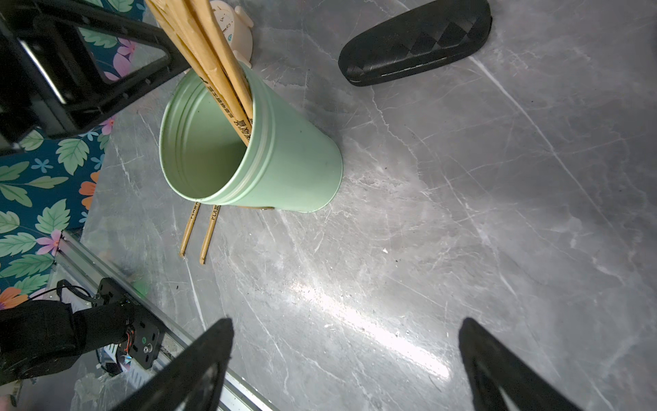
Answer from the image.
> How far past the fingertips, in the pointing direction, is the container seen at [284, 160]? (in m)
0.122m
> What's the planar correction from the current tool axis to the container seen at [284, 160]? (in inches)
left by 1.8in, up by 1.2in
